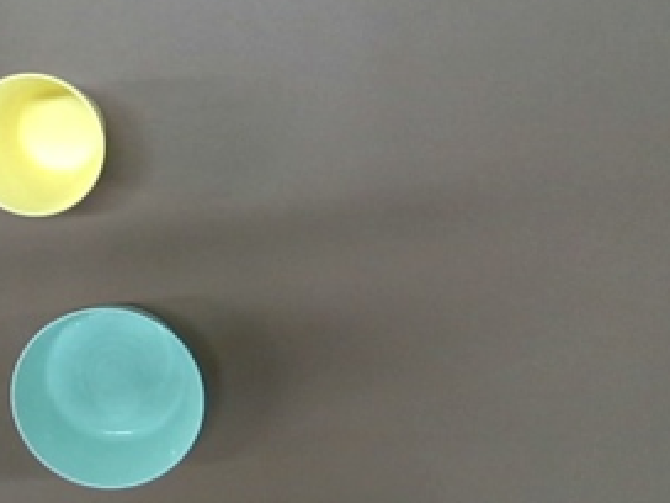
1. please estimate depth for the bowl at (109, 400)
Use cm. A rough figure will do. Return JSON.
{"result_cm": 55}
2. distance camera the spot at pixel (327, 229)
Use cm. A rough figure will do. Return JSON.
{"result_cm": 54}
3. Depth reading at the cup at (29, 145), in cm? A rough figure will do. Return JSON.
{"result_cm": 50}
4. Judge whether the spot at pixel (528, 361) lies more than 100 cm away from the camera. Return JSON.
{"result": false}
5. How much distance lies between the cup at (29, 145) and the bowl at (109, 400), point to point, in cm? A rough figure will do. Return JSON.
{"result_cm": 18}
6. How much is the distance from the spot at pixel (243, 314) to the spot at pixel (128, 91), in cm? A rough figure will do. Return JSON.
{"result_cm": 16}
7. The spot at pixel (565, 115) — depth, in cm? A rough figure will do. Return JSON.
{"result_cm": 55}
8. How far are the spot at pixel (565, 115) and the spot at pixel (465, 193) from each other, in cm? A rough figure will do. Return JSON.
{"result_cm": 8}
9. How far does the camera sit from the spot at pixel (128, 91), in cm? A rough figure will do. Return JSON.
{"result_cm": 51}
